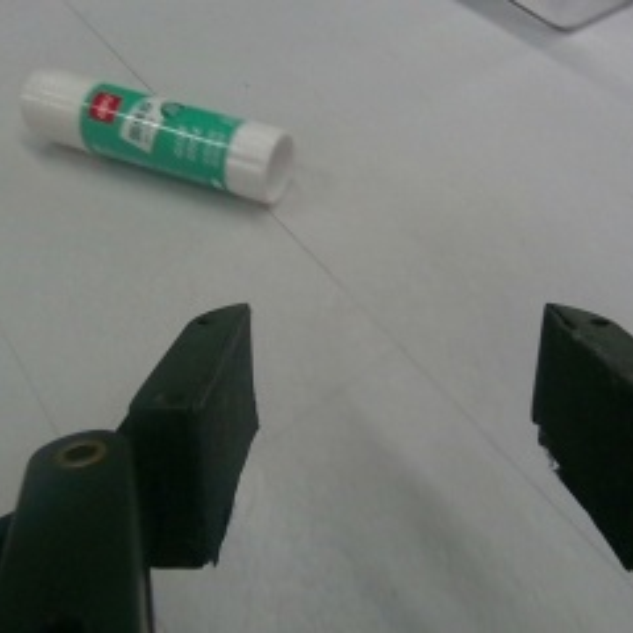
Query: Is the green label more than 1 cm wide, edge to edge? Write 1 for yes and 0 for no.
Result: 1
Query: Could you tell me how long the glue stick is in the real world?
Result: 9.9 cm
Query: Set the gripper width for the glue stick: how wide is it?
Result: 2.4 cm
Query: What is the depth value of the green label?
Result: 19.1 cm
